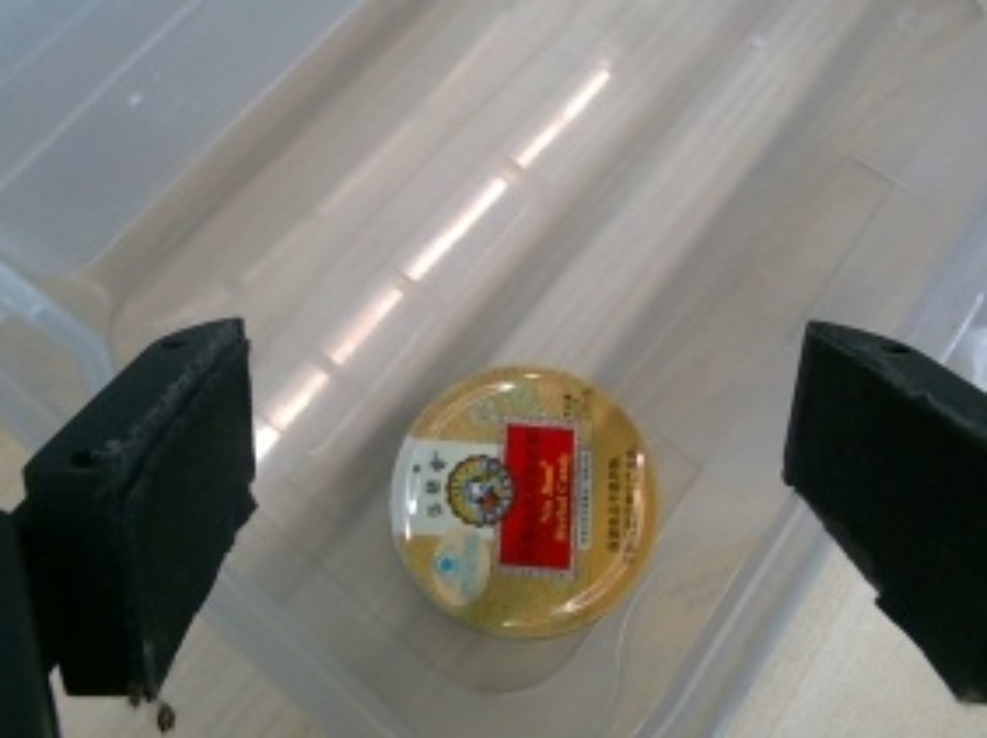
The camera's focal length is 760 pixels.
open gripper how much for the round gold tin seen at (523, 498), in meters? approx. 0.07 meters
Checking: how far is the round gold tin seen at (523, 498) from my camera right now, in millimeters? approx. 197 millimeters
